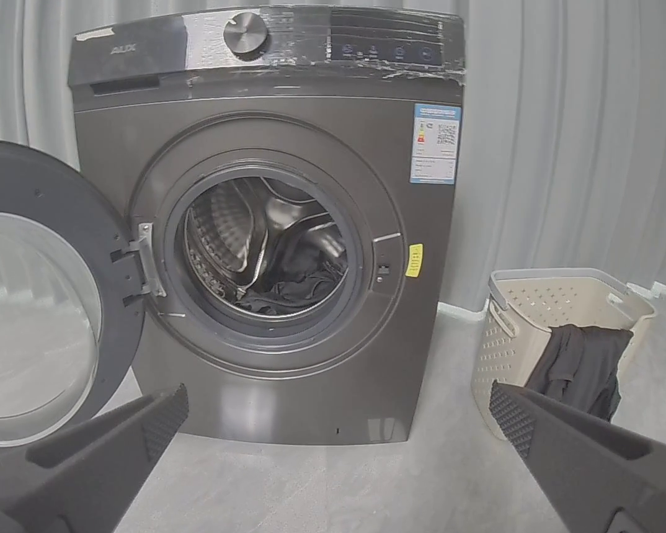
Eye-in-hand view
What depth would a depth sensor at the camera report for the spot at (522, 278)?
[1] 44cm [2] 77cm
-> 2
What depth would a depth sensor at the camera report for the spot at (124, 283)?
[1] 45cm [2] 30cm [3] 19cm
-> 1
What depth would a depth sensor at the camera report for the spot at (515, 36)?
[1] 77cm [2] 158cm
-> 1
What depth would a depth sensor at the camera report for the spot at (263, 278)?
[1] 169cm [2] 85cm
-> 2
What depth would a depth sensor at the camera report for the spot at (584, 251)?
[1] 115cm [2] 57cm [3] 28cm [4] 14cm
-> 1
What depth would a depth sensor at the camera report for the spot at (609, 209)?
[1] 52cm [2] 105cm
-> 2
In the actual world, the spot at (263, 278) is how far from the spot at (515, 36)?
[1] 179cm [2] 106cm [3] 305cm [4] 517cm
-> 2
Estimate the camera's range to the spot at (407, 127).
[1] 41cm [2] 25cm [3] 15cm [4] 67cm
-> 1
